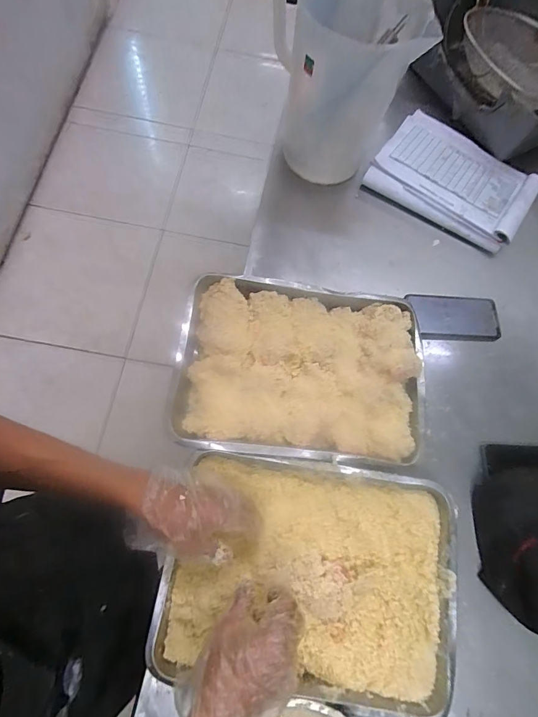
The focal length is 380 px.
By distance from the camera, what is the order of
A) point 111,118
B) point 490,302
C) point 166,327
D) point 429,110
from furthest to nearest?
point 111,118, point 166,327, point 429,110, point 490,302

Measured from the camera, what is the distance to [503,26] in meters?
0.870

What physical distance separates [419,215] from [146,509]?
2.348 ft

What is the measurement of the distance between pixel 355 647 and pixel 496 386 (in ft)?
1.587

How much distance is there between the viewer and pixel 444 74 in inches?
34.10

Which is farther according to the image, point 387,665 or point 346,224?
point 346,224

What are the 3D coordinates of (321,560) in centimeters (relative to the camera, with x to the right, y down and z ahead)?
(7.2, 27.4, 51.7)

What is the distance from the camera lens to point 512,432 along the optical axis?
0.659 m

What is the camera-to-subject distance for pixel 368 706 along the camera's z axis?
462 millimetres

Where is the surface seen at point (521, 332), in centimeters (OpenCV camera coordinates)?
(49.9, -5.2, 75.3)

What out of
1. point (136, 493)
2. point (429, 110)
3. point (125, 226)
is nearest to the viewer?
point (136, 493)

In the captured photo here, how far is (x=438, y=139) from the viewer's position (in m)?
0.828

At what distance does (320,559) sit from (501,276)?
2.102ft

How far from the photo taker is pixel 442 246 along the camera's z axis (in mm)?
746

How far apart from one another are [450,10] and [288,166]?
0.504m

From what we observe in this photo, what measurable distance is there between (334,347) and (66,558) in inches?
17.73

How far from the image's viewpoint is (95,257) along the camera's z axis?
1774 millimetres

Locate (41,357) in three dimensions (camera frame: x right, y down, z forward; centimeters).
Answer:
(-90.3, -0.4, 150.2)

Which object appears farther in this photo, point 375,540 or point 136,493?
point 375,540

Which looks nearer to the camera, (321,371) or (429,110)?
(321,371)

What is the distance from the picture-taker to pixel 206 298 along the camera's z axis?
0.617m

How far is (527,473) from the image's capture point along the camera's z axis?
577 mm

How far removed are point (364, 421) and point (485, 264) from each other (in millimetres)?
445
